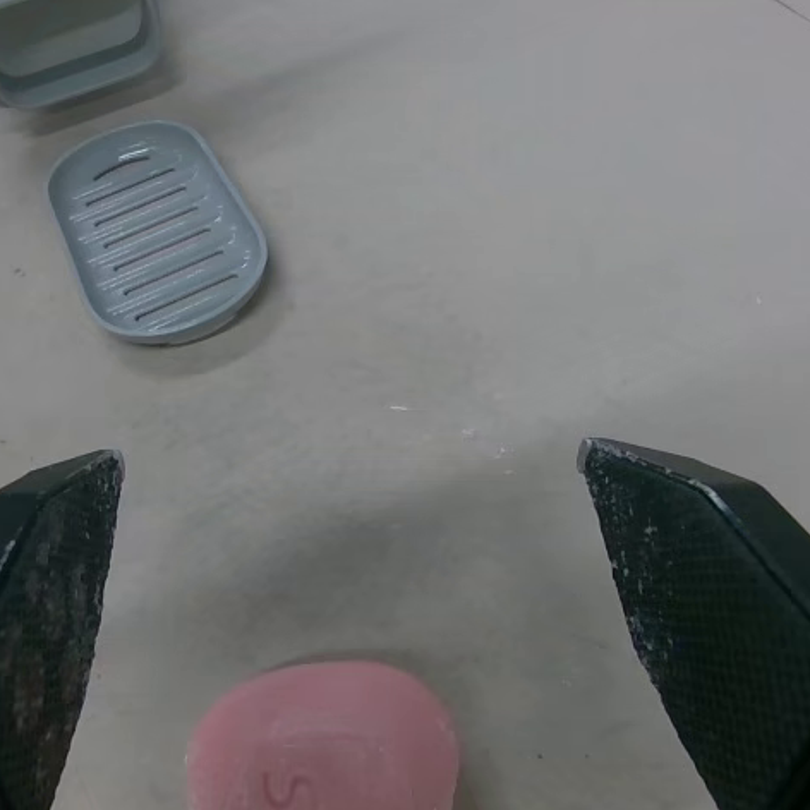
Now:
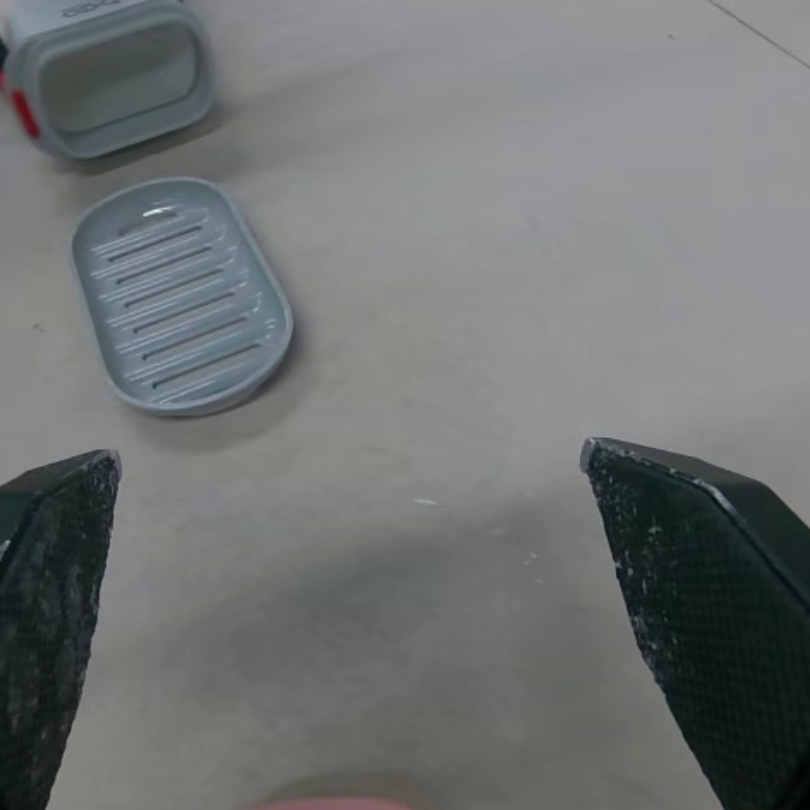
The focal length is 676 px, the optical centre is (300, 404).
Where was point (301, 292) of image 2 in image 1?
[274, 224]
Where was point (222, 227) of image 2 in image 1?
[195, 167]
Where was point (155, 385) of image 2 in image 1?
[137, 318]
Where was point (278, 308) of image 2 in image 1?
[254, 239]
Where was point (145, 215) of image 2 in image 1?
[119, 159]
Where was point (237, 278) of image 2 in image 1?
[212, 214]
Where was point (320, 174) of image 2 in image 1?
[288, 112]
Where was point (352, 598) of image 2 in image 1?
[334, 498]
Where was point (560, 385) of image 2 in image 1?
[525, 295]
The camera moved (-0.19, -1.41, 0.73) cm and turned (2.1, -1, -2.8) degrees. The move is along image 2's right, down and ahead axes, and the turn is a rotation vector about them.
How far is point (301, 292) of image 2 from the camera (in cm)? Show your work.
Same point in image 1: (274, 224)
Lens distortion: small
Without the rotation = (274, 224) rotated by (-2.1, 1, 2.8) degrees = (294, 250)
Parallax in y = 250 - 292 = -42 px
Pixels from centre = 250 - 404 = -154 px
Depth = (focal length × move down - pixels from centre × move ahead) / parallax = (676 × (-1.41) - (-154) × 0.73) / (-42) = (-953.16 - (-112.42)) / (-42) = -840.74 / (-42) = 20.0 cm
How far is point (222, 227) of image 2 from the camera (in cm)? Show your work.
Same point in image 1: (195, 167)
Lens distortion: small
Without the rotation = (195, 167) rotated by (-2.1, 1, 2.8) degrees = (219, 191)
Parallax in y = 191 - 227 = -36 px
Pixels from centre = 191 - 404 = -213 px
Depth = (focal length × move down - pixels from centre × move ahead) / parallax = (676 × (-1.41) - (-213) × 0.73) / (-36) = (-953.16 - (-155.49)) / (-36) = -797.67 / (-36) = 22.2 cm
